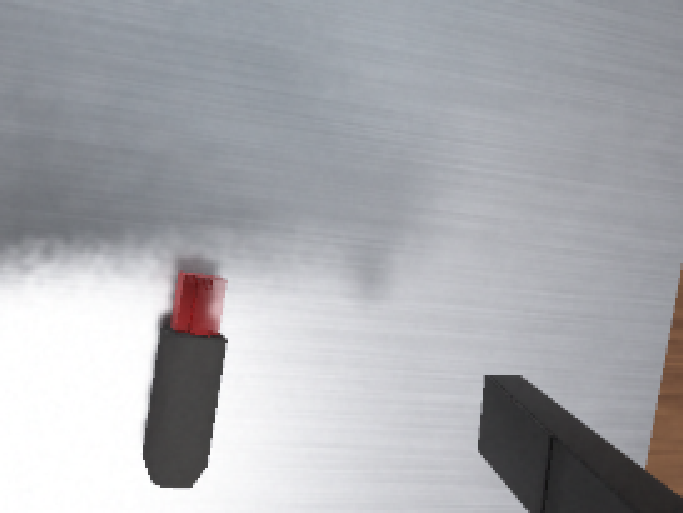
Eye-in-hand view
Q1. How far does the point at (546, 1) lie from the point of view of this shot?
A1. around 23.7 centimeters

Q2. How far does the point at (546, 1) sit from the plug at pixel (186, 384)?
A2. around 15.2 centimeters

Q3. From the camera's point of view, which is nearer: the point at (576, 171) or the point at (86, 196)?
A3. the point at (86, 196)

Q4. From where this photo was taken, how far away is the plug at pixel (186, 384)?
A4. around 18.8 centimeters

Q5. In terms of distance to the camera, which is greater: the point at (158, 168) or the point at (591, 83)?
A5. the point at (591, 83)

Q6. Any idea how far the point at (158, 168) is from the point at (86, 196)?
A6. around 2.0 centimeters

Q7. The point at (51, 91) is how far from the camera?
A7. around 18.1 centimeters

